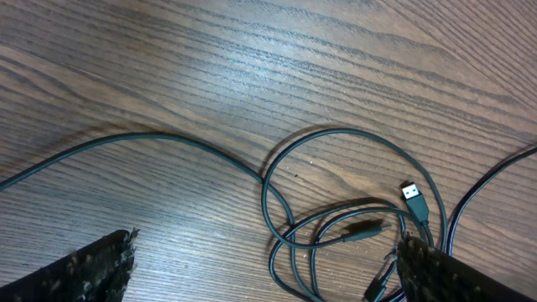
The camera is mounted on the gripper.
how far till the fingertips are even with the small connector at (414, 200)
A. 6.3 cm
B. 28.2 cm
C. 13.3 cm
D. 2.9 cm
C. 13.3 cm
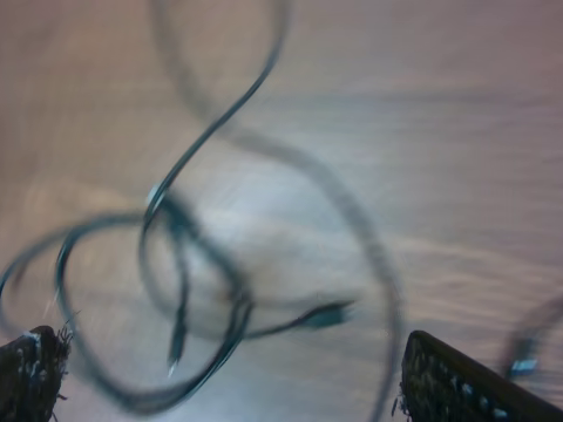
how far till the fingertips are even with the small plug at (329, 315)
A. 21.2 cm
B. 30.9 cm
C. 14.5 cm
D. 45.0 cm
C. 14.5 cm
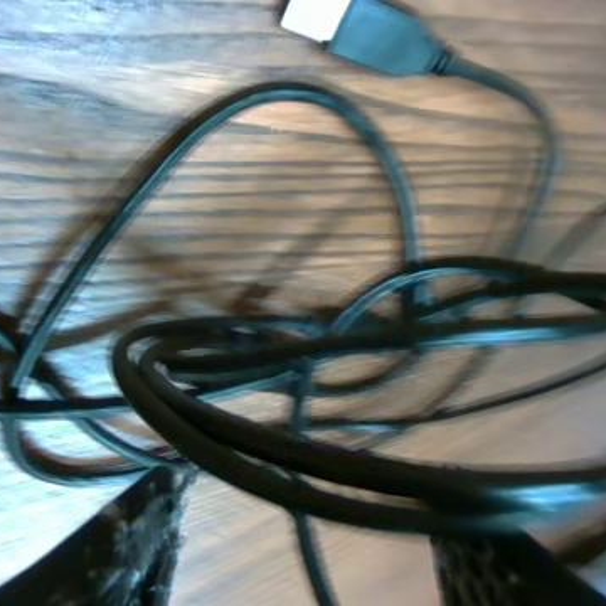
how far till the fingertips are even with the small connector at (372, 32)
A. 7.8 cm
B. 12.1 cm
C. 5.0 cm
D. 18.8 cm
A. 7.8 cm
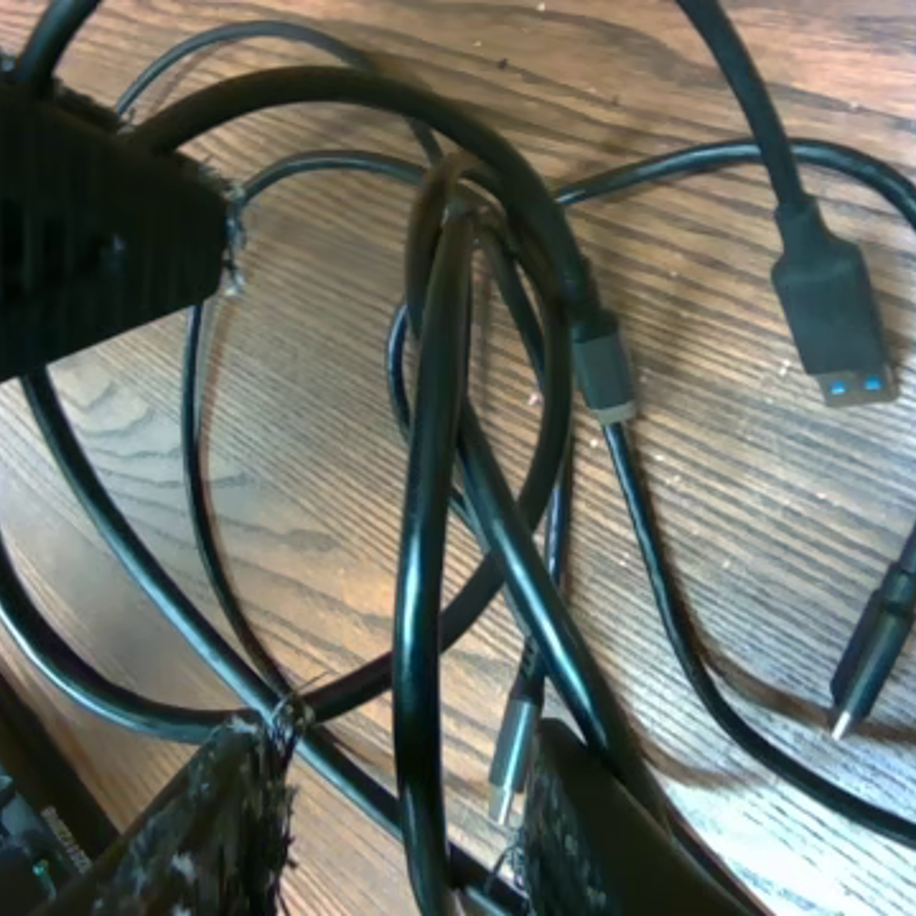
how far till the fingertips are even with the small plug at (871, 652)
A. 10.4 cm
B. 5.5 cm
B. 5.5 cm
